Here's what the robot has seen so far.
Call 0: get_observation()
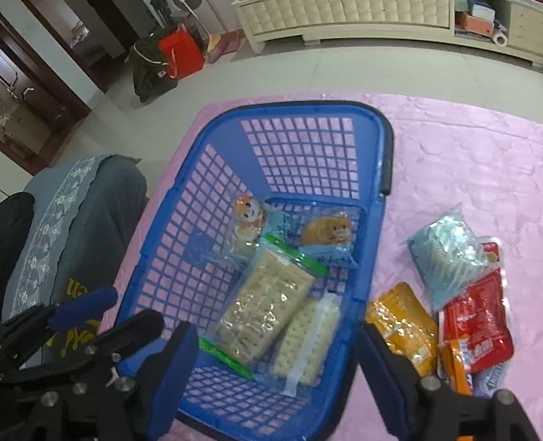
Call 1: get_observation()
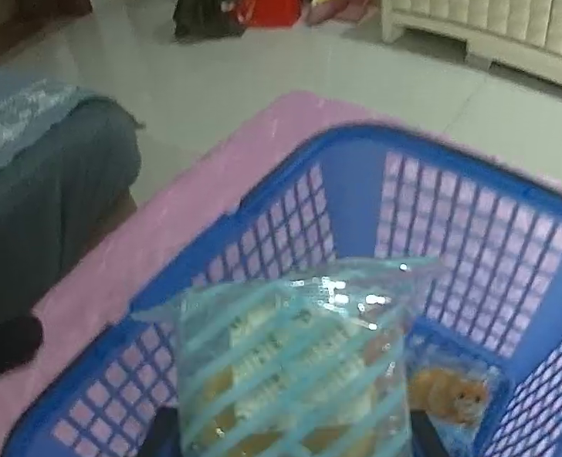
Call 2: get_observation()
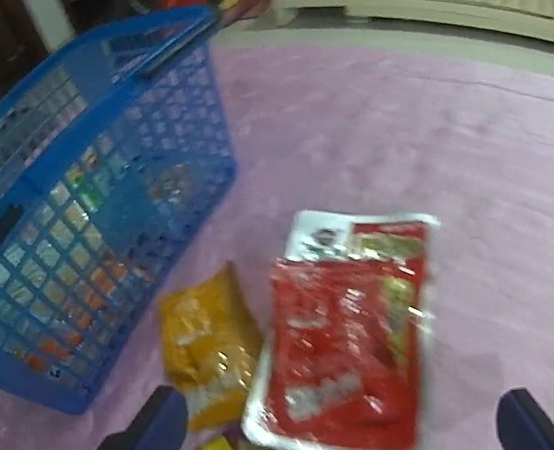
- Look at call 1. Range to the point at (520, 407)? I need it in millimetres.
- 204 millimeters
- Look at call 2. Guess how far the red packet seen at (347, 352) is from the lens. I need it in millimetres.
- 171 millimeters
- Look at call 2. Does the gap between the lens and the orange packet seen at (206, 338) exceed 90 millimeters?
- yep
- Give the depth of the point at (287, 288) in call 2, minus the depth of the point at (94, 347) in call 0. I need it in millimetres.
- 111 millimeters
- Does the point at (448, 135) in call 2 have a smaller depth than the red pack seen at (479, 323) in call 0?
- nope
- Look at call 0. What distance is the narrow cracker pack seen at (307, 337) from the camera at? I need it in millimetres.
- 215 millimeters
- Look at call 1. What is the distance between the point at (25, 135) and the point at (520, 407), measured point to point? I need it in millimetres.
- 609 millimeters
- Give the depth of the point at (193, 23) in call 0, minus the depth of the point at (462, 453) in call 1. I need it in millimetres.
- 1207 millimeters
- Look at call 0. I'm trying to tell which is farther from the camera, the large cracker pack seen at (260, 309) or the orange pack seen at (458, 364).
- the large cracker pack
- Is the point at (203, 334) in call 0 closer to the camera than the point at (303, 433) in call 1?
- nope
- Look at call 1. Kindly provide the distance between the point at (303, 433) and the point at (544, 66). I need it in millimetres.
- 1431 millimeters
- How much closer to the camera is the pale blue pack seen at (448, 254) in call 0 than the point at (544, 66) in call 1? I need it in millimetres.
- 971 millimeters
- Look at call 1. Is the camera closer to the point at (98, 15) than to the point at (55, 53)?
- nope
